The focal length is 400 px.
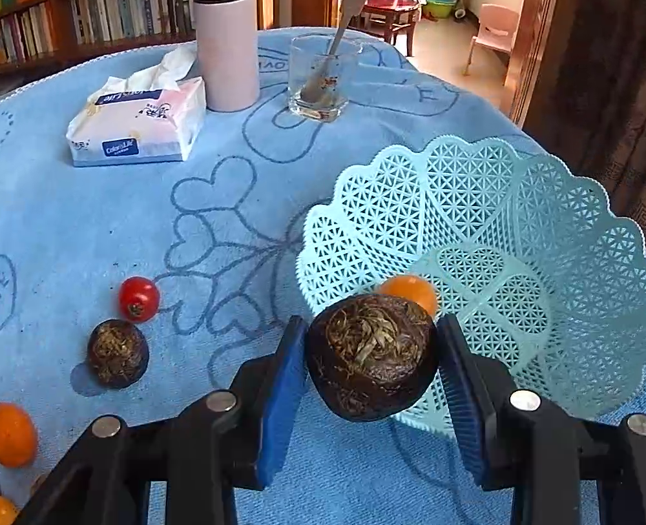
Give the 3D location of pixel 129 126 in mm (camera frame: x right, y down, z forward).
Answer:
(-174, -114, 307)

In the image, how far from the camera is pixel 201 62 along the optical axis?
1.176 feet

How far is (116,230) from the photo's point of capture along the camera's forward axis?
11.16 inches

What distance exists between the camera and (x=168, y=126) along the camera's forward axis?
1.013 feet

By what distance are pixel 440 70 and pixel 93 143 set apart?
265.6 centimetres

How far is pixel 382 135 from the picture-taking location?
0.362 meters

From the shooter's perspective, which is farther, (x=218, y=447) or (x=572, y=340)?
(x=572, y=340)

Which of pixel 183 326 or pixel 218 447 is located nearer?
pixel 218 447

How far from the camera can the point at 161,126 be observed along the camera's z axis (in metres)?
0.308

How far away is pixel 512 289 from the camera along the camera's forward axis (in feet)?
0.797

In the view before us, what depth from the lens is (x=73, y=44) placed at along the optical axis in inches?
44.89

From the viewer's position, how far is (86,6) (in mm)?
1034

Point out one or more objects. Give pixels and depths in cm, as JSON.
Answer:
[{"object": "basket", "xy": [591, 243], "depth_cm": 22.6}, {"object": "blue-covered tabletop", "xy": [52, 212], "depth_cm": 29.3}]

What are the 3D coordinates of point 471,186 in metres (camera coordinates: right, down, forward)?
(0.108, -0.055, 0.271)

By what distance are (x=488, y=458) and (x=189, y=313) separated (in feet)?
0.695

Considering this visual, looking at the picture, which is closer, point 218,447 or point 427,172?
point 218,447

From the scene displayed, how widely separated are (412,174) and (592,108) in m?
0.893

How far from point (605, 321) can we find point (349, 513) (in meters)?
0.186
